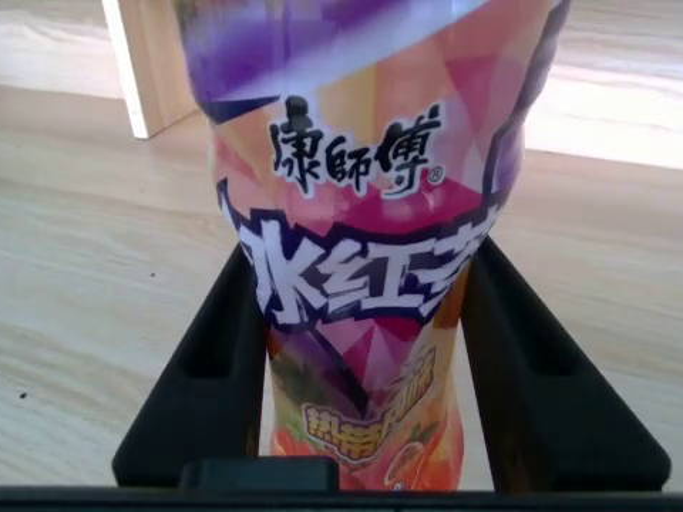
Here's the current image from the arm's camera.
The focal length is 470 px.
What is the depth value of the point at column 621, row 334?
Approximately 26.6 cm
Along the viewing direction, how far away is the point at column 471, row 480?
Approximately 19.5 cm
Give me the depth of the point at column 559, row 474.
Approximately 6.5 cm
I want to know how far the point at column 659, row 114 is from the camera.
Approximately 40.8 cm
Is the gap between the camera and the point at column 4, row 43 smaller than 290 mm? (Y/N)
N
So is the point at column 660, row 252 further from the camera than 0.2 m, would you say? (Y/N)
Y
